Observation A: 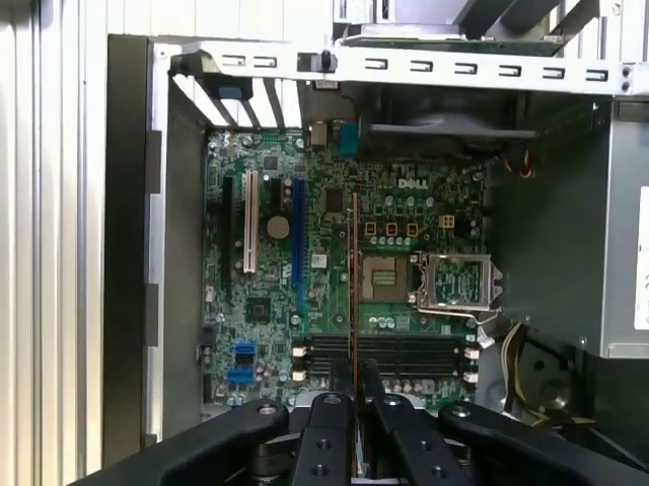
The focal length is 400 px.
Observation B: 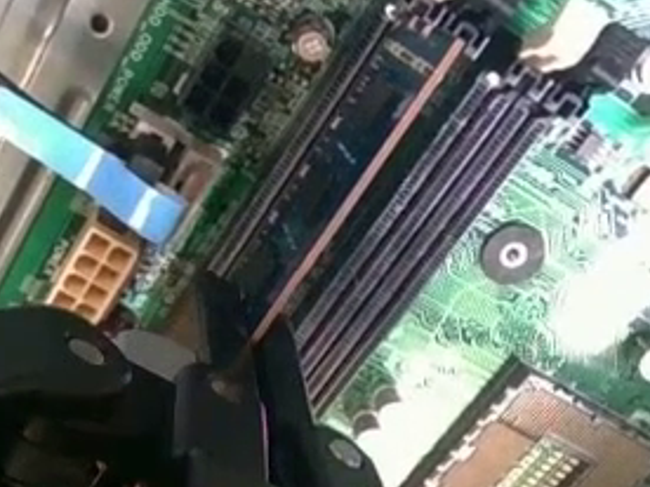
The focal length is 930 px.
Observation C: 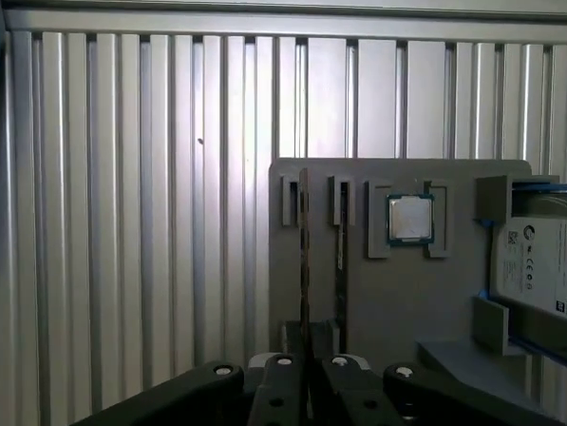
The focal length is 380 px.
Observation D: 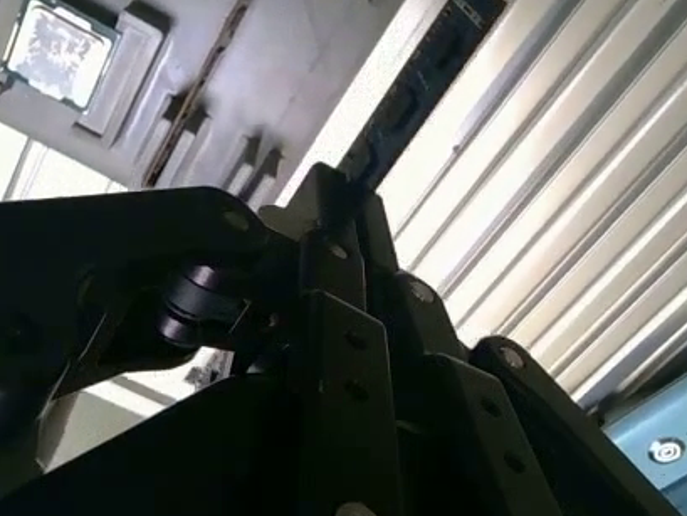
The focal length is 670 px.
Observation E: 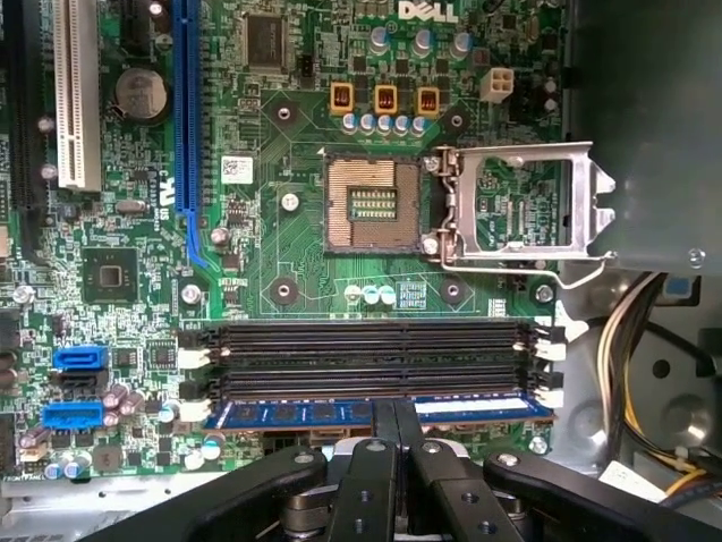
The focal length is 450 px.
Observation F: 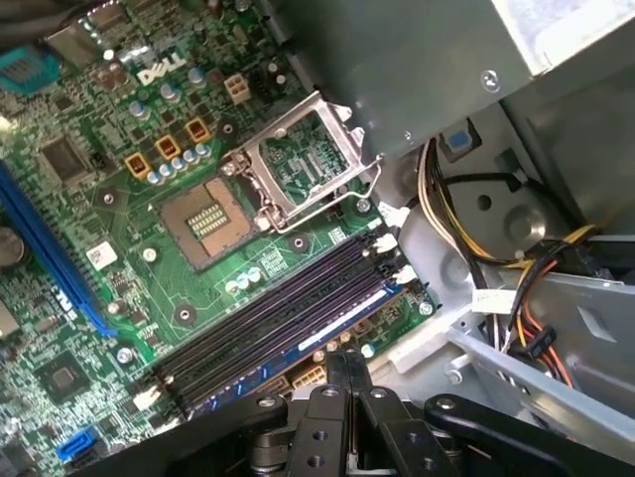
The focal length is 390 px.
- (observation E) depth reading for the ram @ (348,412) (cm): 17.9
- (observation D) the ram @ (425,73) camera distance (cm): 13.4
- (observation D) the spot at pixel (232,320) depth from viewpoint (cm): 11.0
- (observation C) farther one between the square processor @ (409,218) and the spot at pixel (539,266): square processor @ (409,218)
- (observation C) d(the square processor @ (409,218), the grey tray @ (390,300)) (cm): 6.5
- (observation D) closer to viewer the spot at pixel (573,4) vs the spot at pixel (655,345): spot at pixel (573,4)
